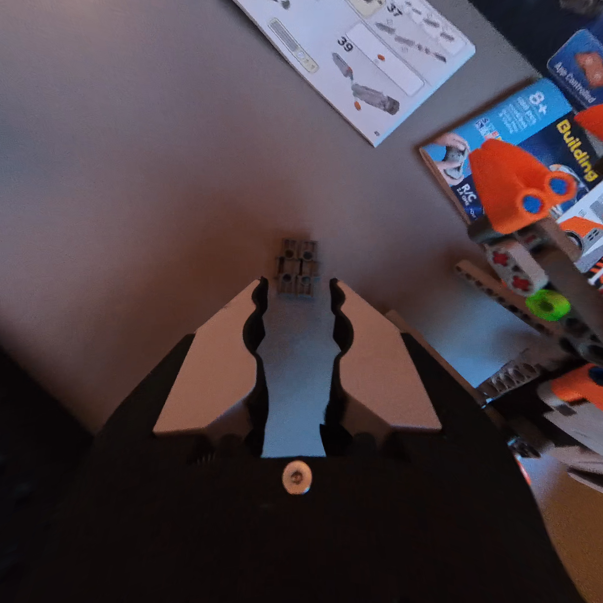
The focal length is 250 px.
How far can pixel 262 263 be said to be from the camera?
0.561 feet

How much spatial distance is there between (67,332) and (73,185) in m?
0.10

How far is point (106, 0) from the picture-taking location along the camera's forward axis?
0.18 metres

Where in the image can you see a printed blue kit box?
[509,137]

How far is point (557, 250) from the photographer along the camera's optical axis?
6.3cm

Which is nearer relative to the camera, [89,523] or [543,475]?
[89,523]

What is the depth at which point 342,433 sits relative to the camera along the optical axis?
0.16m

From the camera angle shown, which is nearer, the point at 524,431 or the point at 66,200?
the point at 524,431

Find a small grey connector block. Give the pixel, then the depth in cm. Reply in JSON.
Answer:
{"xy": [297, 268], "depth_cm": 16.5}

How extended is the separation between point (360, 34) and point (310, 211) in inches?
5.81

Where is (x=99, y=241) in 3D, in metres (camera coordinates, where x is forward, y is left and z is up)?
(0.163, 0.130, 0.039)

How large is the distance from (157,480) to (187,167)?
183 millimetres

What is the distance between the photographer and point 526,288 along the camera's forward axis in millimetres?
65

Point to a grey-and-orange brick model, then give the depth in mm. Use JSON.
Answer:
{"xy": [528, 254], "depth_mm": 63}

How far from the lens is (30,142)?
0.544ft

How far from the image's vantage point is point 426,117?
0.19m

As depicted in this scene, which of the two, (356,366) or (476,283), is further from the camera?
(476,283)

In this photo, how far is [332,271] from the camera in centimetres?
17.4

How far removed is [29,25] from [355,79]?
22.9 centimetres

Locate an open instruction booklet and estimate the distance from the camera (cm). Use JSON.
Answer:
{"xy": [359, 58], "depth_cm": 19.2}

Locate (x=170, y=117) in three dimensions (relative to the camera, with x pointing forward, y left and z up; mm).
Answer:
(176, 91, 128)
